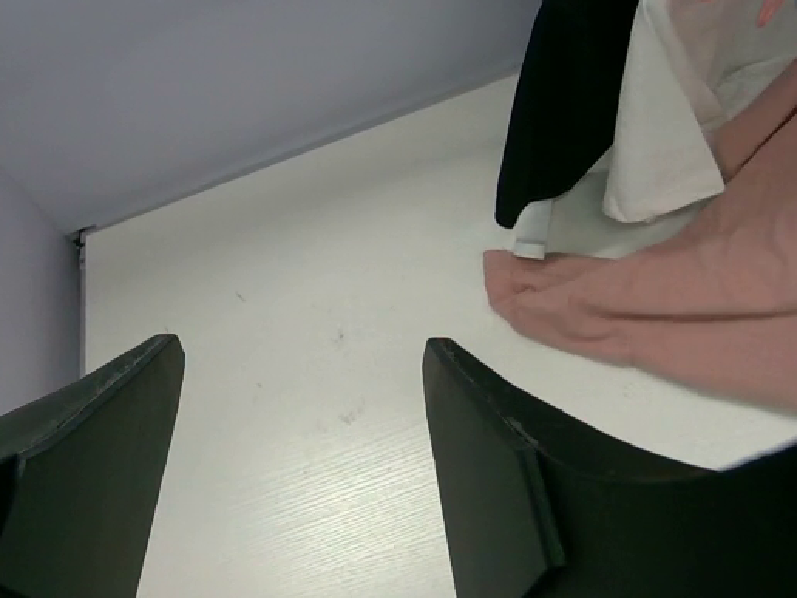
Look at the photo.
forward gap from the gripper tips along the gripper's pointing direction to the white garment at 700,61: 313 millimetres
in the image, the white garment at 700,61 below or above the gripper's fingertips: Above
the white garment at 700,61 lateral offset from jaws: Right by 277 millimetres
